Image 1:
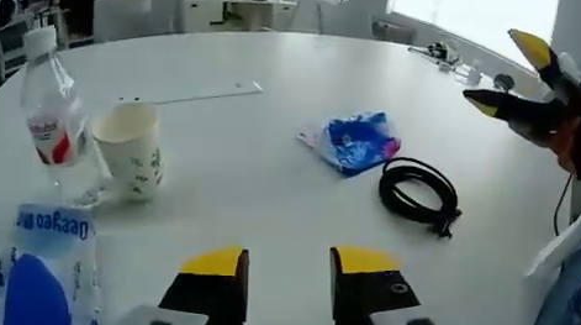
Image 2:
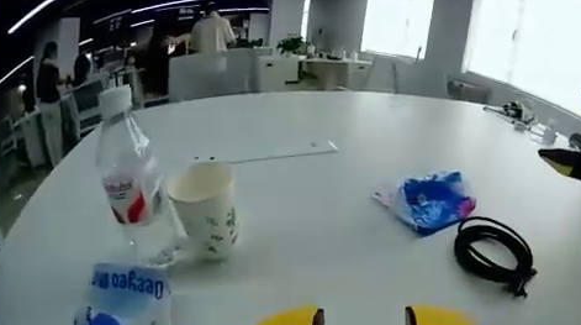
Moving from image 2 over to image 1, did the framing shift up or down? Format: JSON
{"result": "down"}
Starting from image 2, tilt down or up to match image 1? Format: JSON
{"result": "down"}
